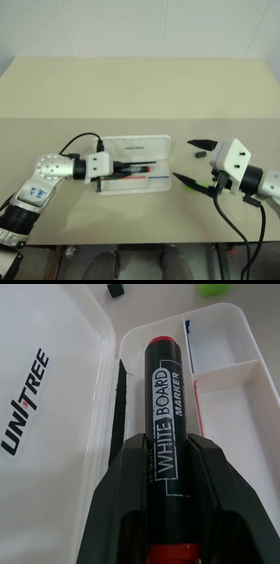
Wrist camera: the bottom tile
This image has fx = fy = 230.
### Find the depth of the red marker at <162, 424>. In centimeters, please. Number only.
8.9

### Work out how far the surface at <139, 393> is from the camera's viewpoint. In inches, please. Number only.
5.6

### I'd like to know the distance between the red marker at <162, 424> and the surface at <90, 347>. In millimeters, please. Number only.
73

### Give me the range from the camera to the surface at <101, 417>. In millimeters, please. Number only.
120

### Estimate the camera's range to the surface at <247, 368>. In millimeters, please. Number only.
110

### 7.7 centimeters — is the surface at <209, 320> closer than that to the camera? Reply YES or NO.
NO.

